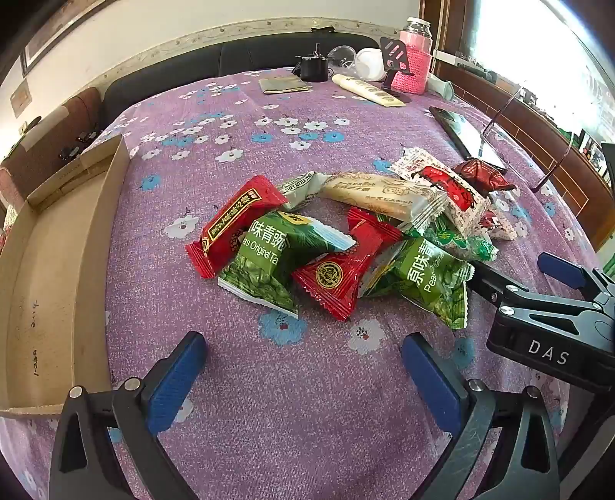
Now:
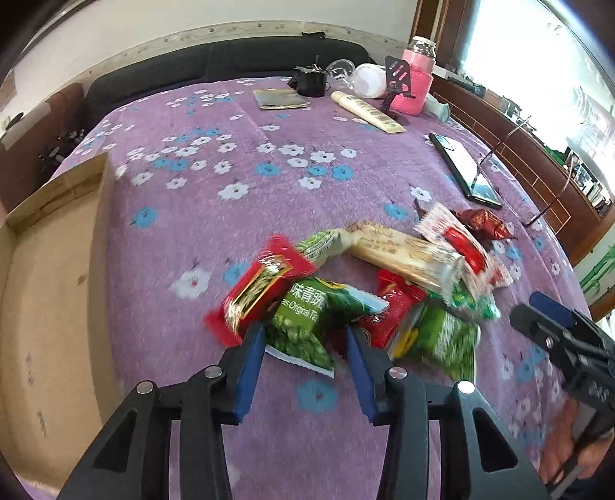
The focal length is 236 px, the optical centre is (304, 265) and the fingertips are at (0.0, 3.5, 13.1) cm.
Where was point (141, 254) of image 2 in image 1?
[143, 210]
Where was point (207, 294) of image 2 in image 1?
[193, 234]
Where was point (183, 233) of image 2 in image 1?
[180, 191]
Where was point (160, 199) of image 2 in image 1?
[165, 168]
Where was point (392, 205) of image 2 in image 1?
[381, 161]
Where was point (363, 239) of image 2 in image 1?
[341, 183]
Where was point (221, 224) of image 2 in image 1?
[214, 180]
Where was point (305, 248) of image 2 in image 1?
[282, 187]
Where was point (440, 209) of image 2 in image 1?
[418, 152]
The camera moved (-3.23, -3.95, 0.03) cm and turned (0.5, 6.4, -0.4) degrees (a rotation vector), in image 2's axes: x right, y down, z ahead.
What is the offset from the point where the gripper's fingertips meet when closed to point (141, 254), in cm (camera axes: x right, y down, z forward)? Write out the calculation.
Match in image 1: (143, 210)
Lens distortion: too large to triangulate
Depth ≈ 15.1 cm
Right of the camera ≈ -12.5 cm
Down from the camera ≈ -0.9 cm
Offset = (right, down, depth) - fingertips = (-12.5, -0.9, 15.1) - (0.0, 3.5, 13.1) = (-12.5, -4.4, 2.0) cm
Would the fingertips close on that exact spot? no
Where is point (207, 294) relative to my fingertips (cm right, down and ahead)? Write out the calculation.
Match in image 1: (193, 234)
Lens distortion: too large to triangulate
Depth ≈ 14.1 cm
Right of the camera ≈ -6.1 cm
Down from the camera ≈ 1.9 cm
Offset = (right, down, depth) - fingertips = (-6.1, 1.9, 14.1) - (0.0, 3.5, 13.1) = (-6.1, -1.6, 1.0) cm
Would the fingertips close on that exact spot? no
